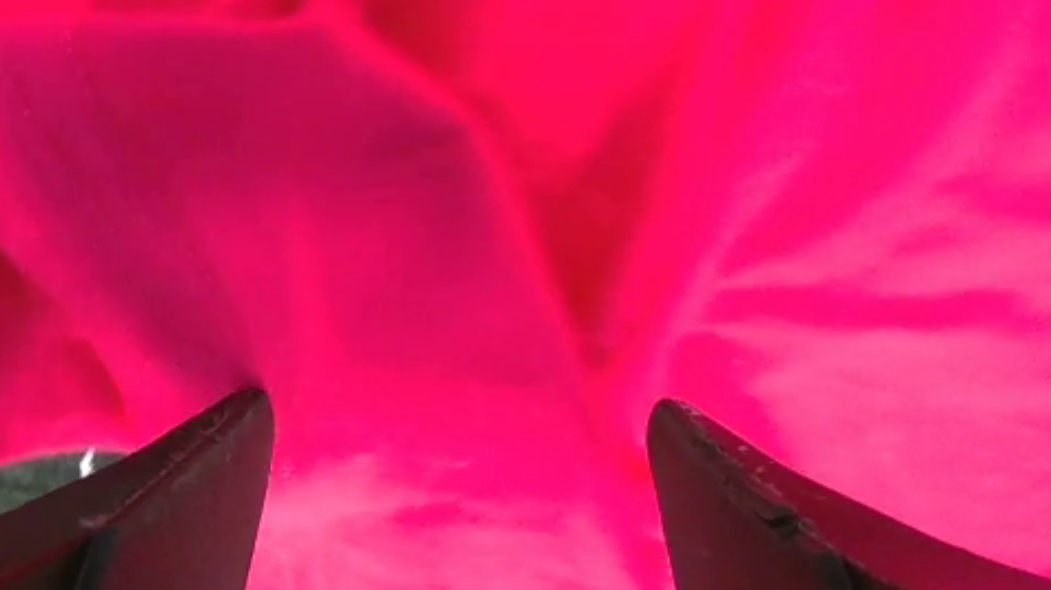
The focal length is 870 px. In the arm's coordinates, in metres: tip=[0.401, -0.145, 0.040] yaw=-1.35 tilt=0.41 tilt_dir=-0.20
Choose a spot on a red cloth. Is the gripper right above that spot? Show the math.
Red cloth: at (480, 112)
Spot straight below the gripper: (455, 404)
Error right in the image ≈ 0.004 m
Error up in the image ≈ 0.050 m
Image right, in the arm's axes = (cos(yaw), sin(yaw)) = (cos(-1.35), sin(-1.35)) = (0.219, -0.976)
Image up, in the arm's axes = (-sin(yaw), cos(yaw)) = (0.976, 0.219)
Move = error right · image right + error up · image up = 0.004 · (0.219, -0.976) + 0.050 · (0.976, 0.219) = (0.050, 0.007) m
Goal = tip + move = (0.401, -0.145) + (0.050, 0.007) = (0.451, -0.138) m
Distance to move = √(0.050² + 0.007²) = 0.050 m
Lined up (within 0.02 m)? 0.050 ≥ 0.02, so no
